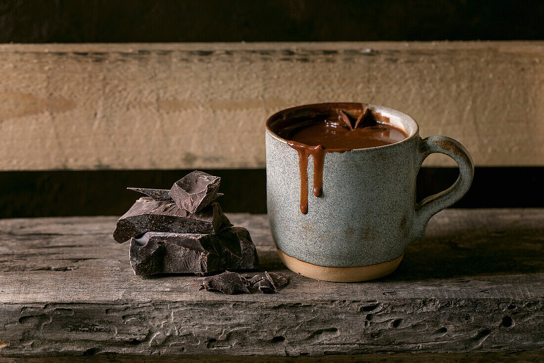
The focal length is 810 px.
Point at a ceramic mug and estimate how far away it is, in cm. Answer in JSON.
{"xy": [355, 199], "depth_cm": 43.7}
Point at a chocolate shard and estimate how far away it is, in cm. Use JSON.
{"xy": [202, 252], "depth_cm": 46.5}
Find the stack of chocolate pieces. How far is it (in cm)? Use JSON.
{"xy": [184, 231], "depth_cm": 46.3}
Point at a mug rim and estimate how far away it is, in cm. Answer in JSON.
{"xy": [365, 105], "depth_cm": 48.6}
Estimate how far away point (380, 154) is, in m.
0.432
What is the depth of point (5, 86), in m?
0.562
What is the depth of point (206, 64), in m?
0.558
